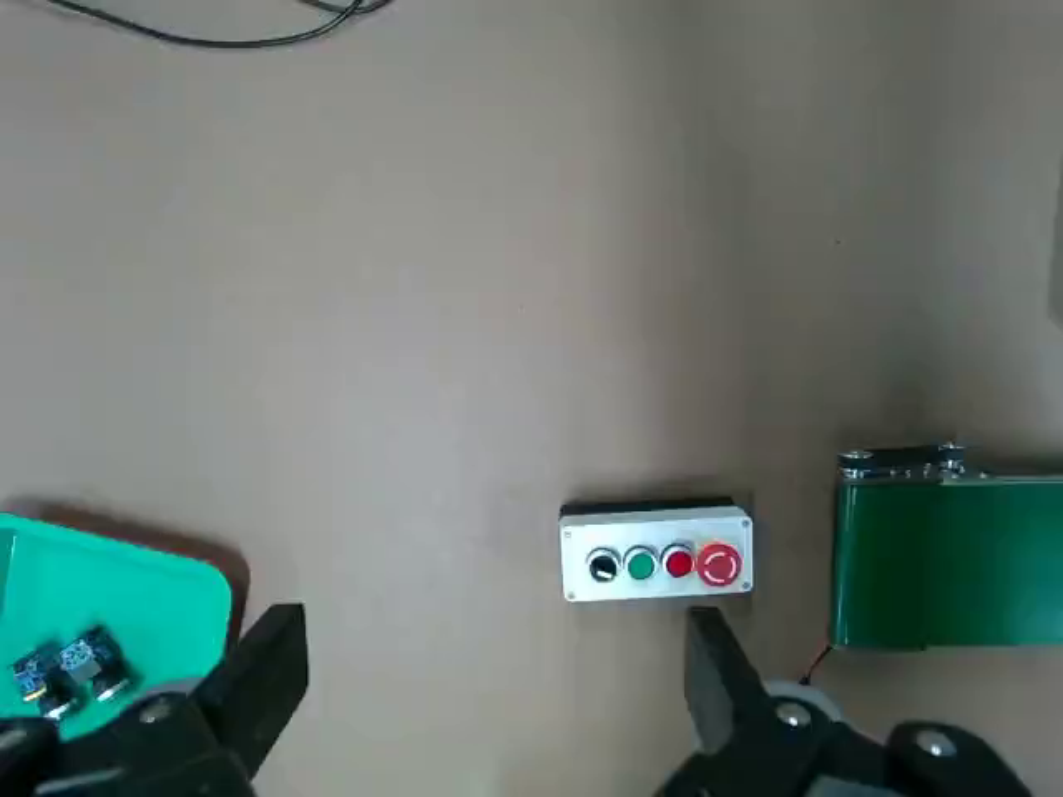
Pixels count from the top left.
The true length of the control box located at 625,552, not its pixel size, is 16.9 cm.
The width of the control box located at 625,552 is 8.1 cm.
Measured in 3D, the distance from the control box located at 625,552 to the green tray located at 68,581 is 57.5 cm.
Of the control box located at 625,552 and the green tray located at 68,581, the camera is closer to the control box.
